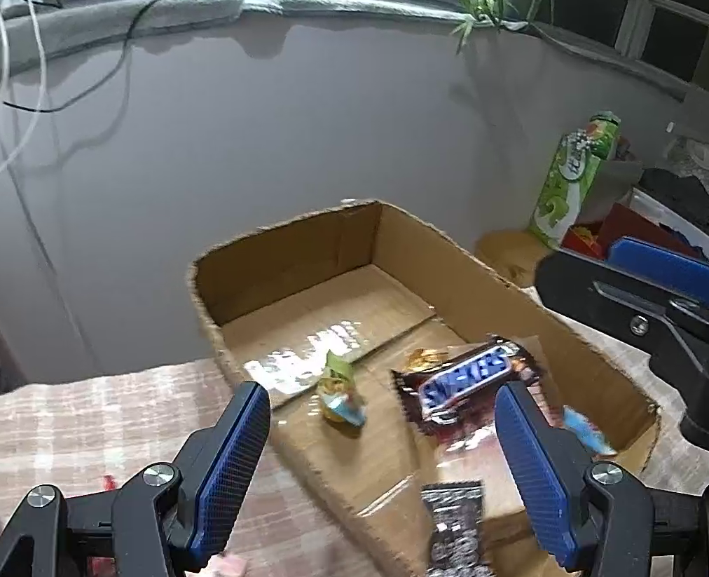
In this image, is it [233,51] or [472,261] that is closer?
[472,261]

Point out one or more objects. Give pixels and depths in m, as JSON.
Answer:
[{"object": "green-wrapped yellow jelly", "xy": [342, 397], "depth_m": 0.232}, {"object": "black snack packet", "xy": [458, 533], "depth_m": 0.155}, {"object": "open cardboard box", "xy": [279, 260], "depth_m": 0.292}]

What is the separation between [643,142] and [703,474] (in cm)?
95.5

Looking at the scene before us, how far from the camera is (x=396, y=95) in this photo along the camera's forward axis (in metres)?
0.594

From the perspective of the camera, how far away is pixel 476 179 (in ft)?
2.494

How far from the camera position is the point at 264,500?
201mm

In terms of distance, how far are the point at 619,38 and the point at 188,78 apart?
6.487 ft

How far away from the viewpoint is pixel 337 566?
0.179m

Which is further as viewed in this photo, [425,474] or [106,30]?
[106,30]

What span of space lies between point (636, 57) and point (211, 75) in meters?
1.975

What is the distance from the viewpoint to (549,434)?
8.8 cm

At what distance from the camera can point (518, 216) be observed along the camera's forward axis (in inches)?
34.45

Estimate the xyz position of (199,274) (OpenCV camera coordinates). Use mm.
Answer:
(-93, -8, 246)

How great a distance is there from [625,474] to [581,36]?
1978 millimetres

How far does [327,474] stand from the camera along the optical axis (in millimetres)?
214

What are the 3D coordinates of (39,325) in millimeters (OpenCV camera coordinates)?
(-546, 67, 598)

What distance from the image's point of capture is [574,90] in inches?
27.34

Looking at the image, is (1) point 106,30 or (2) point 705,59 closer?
(1) point 106,30
